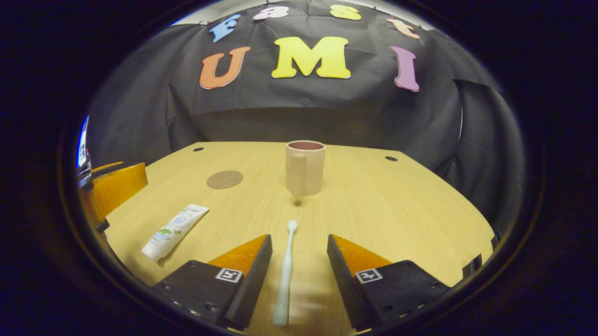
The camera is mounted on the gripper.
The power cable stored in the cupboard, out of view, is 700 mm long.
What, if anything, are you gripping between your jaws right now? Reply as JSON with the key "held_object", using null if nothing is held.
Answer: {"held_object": null}
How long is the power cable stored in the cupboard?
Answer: The power cable is 700 mm long.
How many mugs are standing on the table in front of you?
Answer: There is one mug on the table.
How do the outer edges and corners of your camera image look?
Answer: Very dark, outside the fisheye circle
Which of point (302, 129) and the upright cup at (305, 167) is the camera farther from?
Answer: point (302, 129)
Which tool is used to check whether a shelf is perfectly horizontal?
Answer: A spirit level
